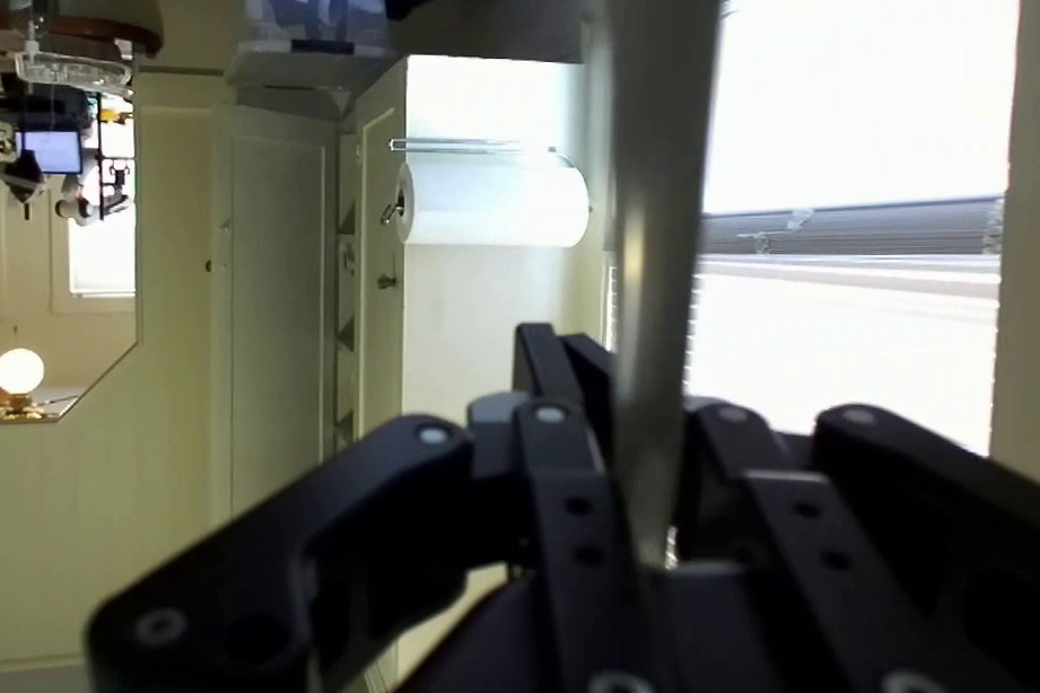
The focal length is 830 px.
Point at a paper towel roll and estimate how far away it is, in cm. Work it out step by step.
Pixel: (494, 203)
Edges: (492, 245), (494, 153)
Size in pixels = √((494 − 492)² + (245 − 153)²) = 92 px
Actual size ≈ 14.7 cm
Distance from the camera = focal length × actual size / size in pixels = 830 × 14.7 / 92 = 132.6 cm
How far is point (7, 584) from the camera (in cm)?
205.7
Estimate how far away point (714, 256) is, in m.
1.077
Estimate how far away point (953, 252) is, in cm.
73.2
